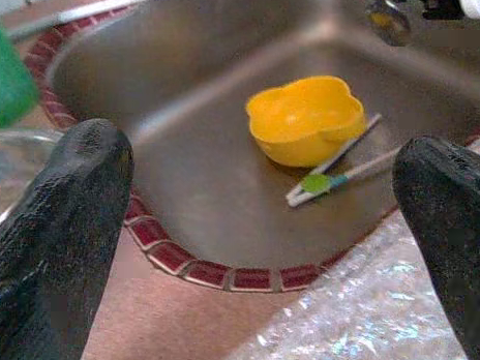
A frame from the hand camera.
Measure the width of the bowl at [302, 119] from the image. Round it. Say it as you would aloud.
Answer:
four inches
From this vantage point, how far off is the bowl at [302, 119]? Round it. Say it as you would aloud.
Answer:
seventeen inches
